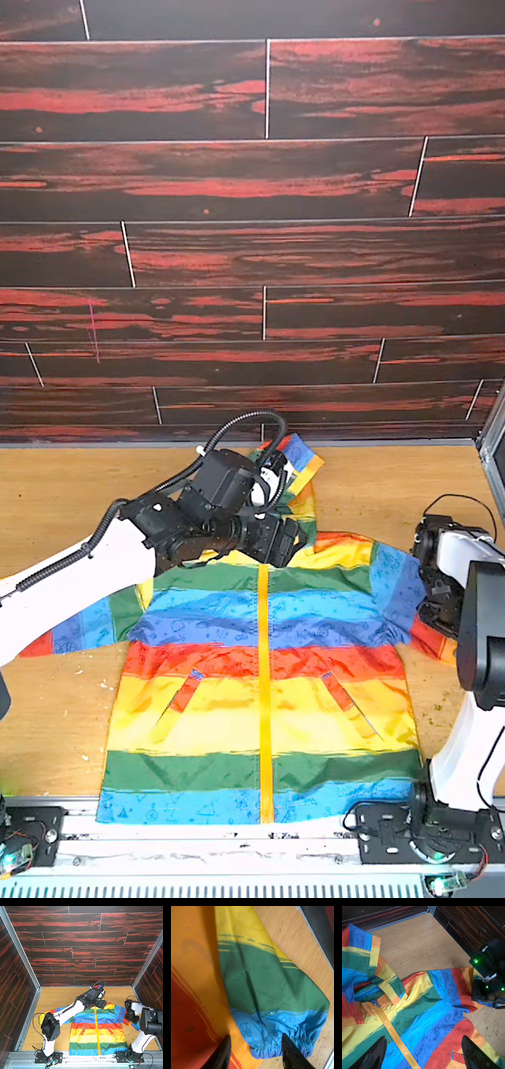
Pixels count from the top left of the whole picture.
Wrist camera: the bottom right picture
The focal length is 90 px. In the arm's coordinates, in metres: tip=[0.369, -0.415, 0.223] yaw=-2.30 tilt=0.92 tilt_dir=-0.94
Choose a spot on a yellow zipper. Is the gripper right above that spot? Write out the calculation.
Yellow zipper: at (393, 1030)
Spot straight below the gripper: (403, 1034)
Gap right in the image ≈ -0.031 m
Gap up in the image ≈ 0.012 m
Image right, in the arm's axes = (cos(yaw), sin(yaw)) = (cos(-2.30), sin(-2.30)) = (-0.666, -0.746)
Image up, in the arm's axes = (-sin(yaw), cos(yaw)) = (0.746, -0.666)
Move = gap right × image right + gap up × image up = -0.031 × (-0.666, -0.746) + 0.012 × (0.746, -0.666) = (0.030, 0.015) m
New position = tip + move = (0.369, -0.415) + (0.030, 0.015) = (0.399, -0.400) m
Length of the move = √(0.030² + 0.015²) = 0.034 m
Lined up (within 0.02 m)? 0.034 ≥ 0.02, so no
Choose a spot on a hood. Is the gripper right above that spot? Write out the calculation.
Hood: at (347, 962)
Spot straight below the gripper: (403, 1034)
Gap right in the image ≈ -0.190 m
Gap up in the image ≈ 0.194 m
Image right, in the arm's axes = (cos(yaw), sin(yaw)) = (cos(-2.30), sin(-2.30)) = (-0.666, -0.746)
Image up, in the arm's axes = (-sin(yaw), cos(yaw)) = (0.746, -0.666)
Move = gap right × image right + gap up × image up = -0.190 × (-0.666, -0.746) + 0.194 × (0.746, -0.666) = (0.271, 0.013) m
New position = tip + move = (0.369, -0.415) + (0.271, 0.013) = (0.640, -0.402) m
Length of the move = √(0.271² + 0.013²) = 0.271 m
Lined up (within 0.02 m)? 0.271 ≥ 0.02, so no
